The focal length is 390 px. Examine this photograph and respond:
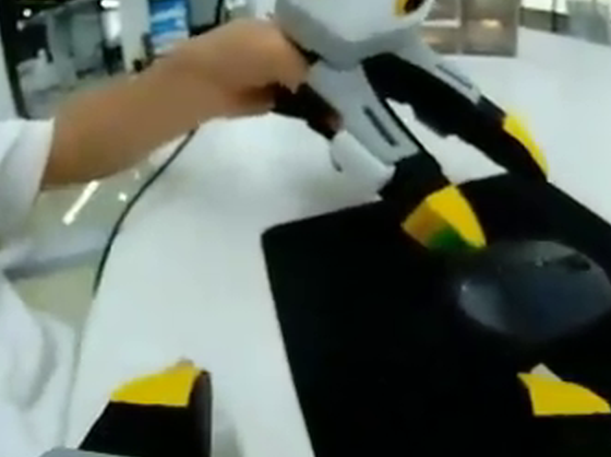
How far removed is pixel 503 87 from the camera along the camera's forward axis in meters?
0.46

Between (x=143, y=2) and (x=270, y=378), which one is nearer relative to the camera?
(x=270, y=378)

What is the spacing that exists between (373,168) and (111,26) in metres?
7.40

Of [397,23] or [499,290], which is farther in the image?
[397,23]

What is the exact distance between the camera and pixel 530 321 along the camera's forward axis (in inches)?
5.20

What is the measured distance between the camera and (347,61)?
184 millimetres

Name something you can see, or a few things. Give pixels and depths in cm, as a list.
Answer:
- mouse (534, 288): 13.7 cm

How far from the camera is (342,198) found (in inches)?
10.56

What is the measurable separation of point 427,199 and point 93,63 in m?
7.36

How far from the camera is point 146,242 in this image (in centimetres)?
25.5

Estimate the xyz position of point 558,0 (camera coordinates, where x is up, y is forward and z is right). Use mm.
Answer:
(3403, 4187, 3670)

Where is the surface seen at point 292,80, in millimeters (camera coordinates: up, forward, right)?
(78, 198, -8)

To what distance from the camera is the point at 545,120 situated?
13.61 inches

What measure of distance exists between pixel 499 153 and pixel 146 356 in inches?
8.96

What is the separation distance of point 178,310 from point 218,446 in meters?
0.08

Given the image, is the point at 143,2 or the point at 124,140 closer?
the point at 124,140

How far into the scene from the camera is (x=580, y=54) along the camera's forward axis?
27.12 inches

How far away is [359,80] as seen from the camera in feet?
0.62
